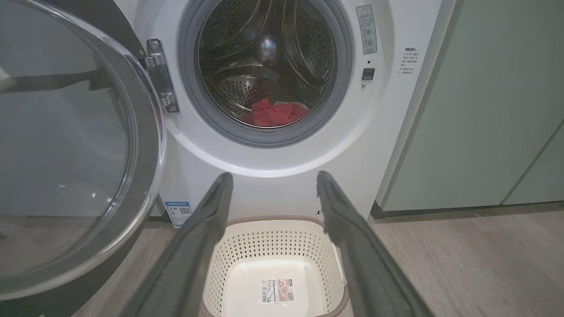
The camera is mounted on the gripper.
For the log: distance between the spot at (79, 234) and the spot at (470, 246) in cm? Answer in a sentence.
Measured point to point, the spot at (79, 234) and the spot at (470, 246) are 93.0 cm apart.

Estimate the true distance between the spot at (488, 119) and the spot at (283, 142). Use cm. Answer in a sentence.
The distance from the spot at (488, 119) to the spot at (283, 142) is 47.1 cm.

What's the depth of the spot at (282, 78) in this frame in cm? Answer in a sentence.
Seen from the camera, the spot at (282, 78) lies at a depth of 76.3 cm.

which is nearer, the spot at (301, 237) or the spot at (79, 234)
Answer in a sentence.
Between the spot at (301, 237) and the spot at (79, 234), the one that comes first in depth is the spot at (79, 234).

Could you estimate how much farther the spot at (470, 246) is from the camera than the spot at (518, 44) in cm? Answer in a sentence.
Measured from the camera, the spot at (470, 246) sits behind the spot at (518, 44) by 25.0 cm.

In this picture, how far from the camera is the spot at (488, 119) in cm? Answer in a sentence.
The depth at the spot at (488, 119) is 47.6 cm.

